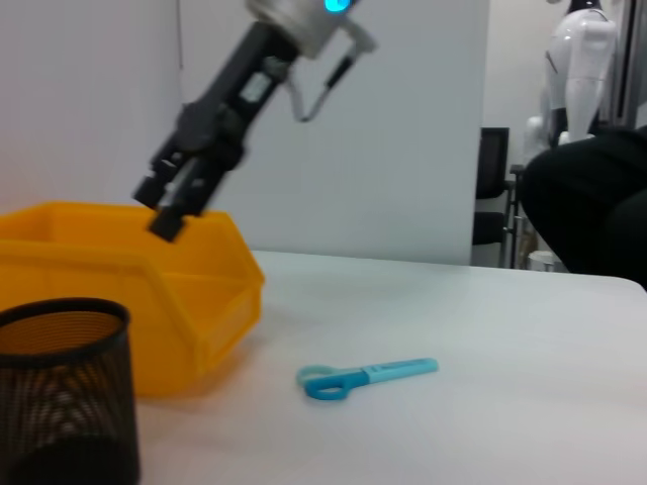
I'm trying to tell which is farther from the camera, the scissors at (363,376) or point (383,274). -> Point (383,274) is further.
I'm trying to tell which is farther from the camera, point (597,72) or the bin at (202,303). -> Point (597,72) is further.
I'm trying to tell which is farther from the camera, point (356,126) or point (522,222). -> Point (522,222) is further.
